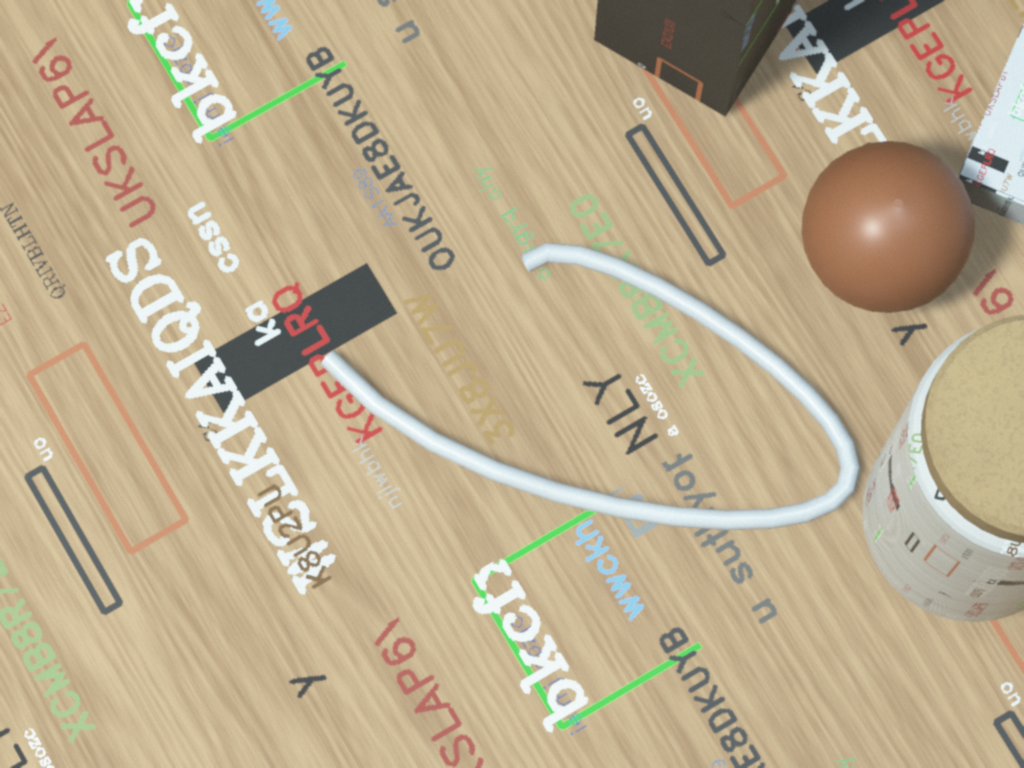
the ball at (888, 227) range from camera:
105.0 cm.
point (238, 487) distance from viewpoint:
108.7 cm.
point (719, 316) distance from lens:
109.4 cm.
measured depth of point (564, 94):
111.8 cm.
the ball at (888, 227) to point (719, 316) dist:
7.3 cm.
